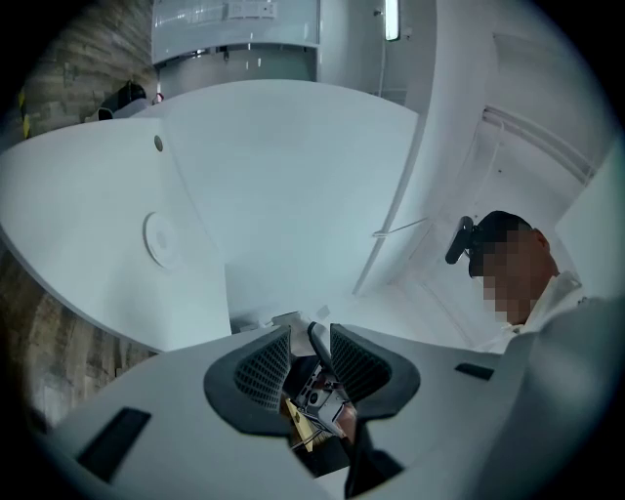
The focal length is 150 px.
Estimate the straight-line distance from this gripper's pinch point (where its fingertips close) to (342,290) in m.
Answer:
1.915

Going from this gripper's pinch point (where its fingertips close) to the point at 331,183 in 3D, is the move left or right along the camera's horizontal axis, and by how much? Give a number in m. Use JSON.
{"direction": "right", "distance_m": 0.083}

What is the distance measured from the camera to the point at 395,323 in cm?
228.4

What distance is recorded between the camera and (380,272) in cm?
190.0

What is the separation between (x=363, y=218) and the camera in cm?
105.4

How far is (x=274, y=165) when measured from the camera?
551 millimetres

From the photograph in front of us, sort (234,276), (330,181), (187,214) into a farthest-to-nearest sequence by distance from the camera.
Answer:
(234,276) → (330,181) → (187,214)

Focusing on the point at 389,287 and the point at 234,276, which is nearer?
the point at 234,276

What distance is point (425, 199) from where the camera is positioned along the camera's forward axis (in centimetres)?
118.1

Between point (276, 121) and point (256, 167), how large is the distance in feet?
0.634

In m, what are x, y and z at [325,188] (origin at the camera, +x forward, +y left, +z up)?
(0.737, -0.061, 0.320)

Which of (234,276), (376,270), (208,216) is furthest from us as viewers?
(376,270)

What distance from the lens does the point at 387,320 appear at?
2.312 m

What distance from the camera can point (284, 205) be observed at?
70.8 centimetres

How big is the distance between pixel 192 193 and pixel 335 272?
131.4cm

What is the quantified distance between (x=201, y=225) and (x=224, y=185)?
0.226m

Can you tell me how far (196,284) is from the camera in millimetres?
439

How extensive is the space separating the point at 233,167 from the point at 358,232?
0.971m

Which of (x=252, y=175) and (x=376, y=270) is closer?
(x=252, y=175)

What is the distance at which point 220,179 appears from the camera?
494 millimetres

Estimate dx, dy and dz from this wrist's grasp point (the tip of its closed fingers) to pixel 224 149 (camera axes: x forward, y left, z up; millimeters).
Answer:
(318, 335, 418)

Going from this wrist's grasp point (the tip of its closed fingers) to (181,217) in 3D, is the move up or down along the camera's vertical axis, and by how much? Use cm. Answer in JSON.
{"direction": "up", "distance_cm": 17.1}

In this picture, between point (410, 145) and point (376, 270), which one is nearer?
point (410, 145)

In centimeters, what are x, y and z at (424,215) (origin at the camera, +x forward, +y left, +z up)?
(139.5, -122.3, 38.5)

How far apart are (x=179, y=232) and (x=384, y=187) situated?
1122mm

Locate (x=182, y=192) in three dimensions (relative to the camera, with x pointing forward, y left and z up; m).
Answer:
(0.439, 0.512, 0.222)

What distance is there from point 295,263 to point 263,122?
34.57 inches
